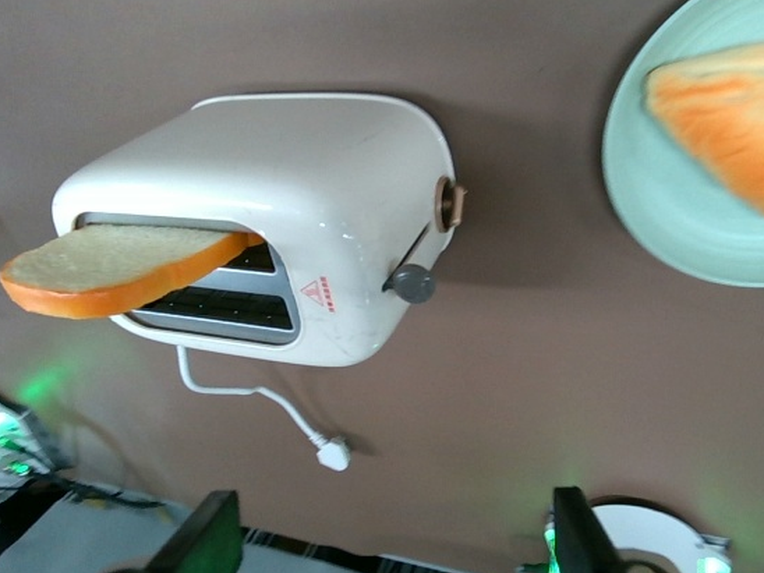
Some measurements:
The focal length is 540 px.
forward gap from the gripper tips along the gripper's pointing direction to the cream-white rounded two-slot toaster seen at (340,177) ... 144mm.
Gripper-view vertical move to the cream-white rounded two-slot toaster ... Up.
fingertip-to-cream-white rounded two-slot toaster lateral offset ... Left by 41mm.
the pale green round plate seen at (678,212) L/R of the gripper ... Right.
forward gap from the gripper tips along the gripper's pointing direction to the pale green round plate ... 225mm.
